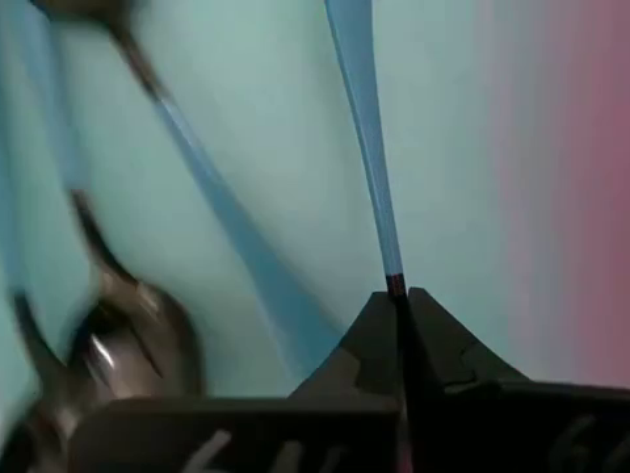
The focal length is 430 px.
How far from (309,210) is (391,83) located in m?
0.048

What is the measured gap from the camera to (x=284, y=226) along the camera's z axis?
13.3 centimetres

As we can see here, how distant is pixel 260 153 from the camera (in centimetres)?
13.4

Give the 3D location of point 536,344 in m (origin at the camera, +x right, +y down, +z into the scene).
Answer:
(0.071, 0.035, 0.131)

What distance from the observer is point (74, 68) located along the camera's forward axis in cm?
13.5

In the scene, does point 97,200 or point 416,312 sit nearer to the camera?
point 416,312

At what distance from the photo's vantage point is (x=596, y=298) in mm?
130

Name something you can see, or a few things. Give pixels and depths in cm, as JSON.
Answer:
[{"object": "thin teal-handled spoon", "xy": [366, 132], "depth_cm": 13.2}]

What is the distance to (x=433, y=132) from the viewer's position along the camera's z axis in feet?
0.436

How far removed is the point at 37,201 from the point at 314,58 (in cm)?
9.5

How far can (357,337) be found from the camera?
78 millimetres

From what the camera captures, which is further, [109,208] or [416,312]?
[109,208]

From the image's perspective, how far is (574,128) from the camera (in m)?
0.130

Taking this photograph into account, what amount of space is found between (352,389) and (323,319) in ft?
0.243

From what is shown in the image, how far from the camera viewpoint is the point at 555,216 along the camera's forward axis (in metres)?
0.130

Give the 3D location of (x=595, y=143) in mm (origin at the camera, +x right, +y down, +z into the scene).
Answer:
(90, -30, 130)
